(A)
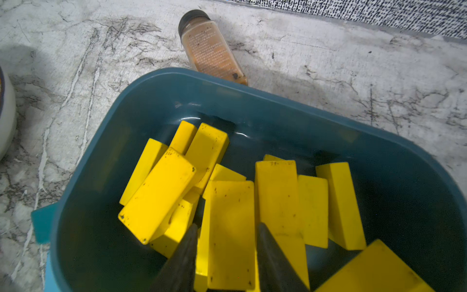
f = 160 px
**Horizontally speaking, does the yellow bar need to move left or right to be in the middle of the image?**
Right

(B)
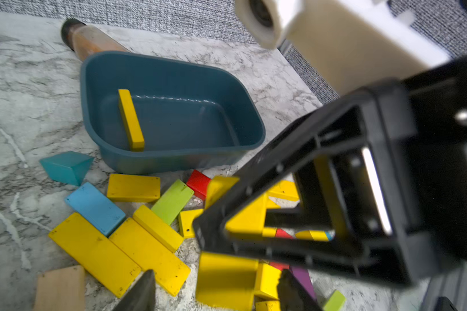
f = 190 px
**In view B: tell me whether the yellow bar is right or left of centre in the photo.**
Left

